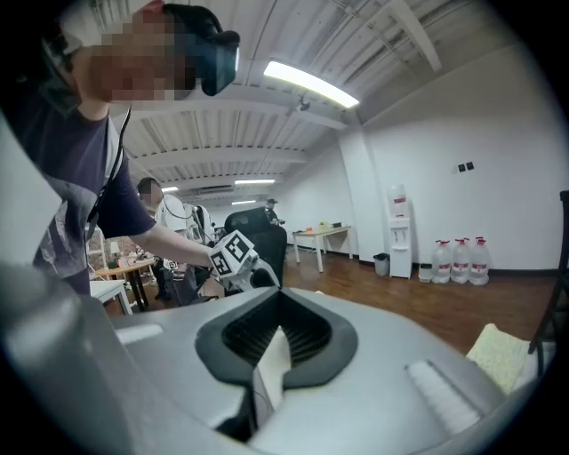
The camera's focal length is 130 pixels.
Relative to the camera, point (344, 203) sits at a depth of 237 cm.
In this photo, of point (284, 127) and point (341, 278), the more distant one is point (284, 127).
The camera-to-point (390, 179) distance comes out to 147 cm.
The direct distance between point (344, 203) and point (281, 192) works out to 242 cm.
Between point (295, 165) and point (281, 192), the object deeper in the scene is point (281, 192).
